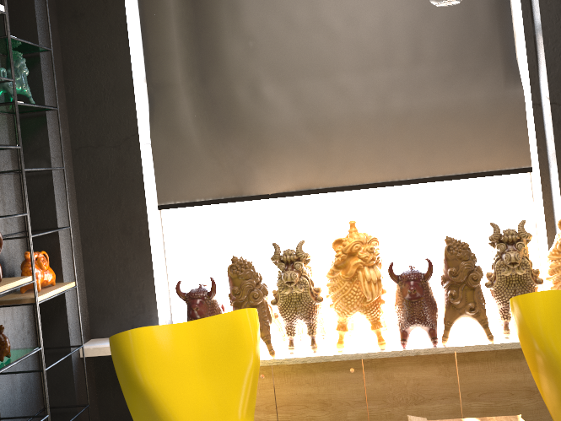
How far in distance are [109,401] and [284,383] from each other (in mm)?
1347

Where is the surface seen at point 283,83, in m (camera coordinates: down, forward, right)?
(-0.74, 4.32, 0.02)

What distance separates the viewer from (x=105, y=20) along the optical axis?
14.6 ft

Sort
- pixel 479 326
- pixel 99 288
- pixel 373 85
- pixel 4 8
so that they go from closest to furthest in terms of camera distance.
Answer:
pixel 4 8, pixel 479 326, pixel 373 85, pixel 99 288

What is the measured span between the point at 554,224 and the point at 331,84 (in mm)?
1476

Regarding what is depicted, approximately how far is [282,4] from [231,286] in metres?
1.68

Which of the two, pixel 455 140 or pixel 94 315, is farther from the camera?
pixel 94 315

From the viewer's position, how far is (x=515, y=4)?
4.25 m

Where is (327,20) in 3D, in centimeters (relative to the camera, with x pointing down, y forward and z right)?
(-110, 427, 27)

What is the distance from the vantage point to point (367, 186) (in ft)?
14.1

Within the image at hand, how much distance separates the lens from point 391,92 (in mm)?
4252

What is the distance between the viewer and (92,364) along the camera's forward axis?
15.0ft

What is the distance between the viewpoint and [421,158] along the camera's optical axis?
4.26 meters

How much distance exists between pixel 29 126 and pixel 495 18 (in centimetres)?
272

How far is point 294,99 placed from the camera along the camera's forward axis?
432 centimetres

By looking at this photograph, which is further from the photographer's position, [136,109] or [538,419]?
[136,109]

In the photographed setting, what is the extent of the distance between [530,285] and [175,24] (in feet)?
8.08

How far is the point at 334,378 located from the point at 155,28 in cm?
226

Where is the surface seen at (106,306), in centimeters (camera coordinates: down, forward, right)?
(58, 457, -106)

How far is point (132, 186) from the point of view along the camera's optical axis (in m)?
4.49

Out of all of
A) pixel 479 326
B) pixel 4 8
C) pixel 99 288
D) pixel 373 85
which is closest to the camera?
pixel 4 8

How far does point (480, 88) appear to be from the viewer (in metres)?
4.18
